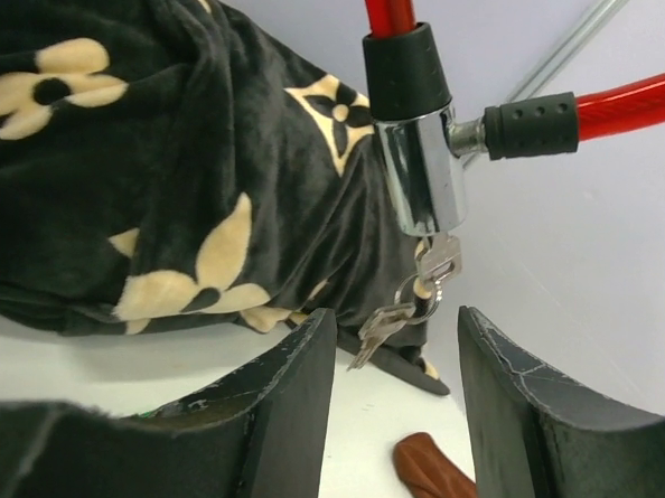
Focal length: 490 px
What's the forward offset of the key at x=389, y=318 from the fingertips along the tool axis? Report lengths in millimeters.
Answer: Something like 9 millimeters.
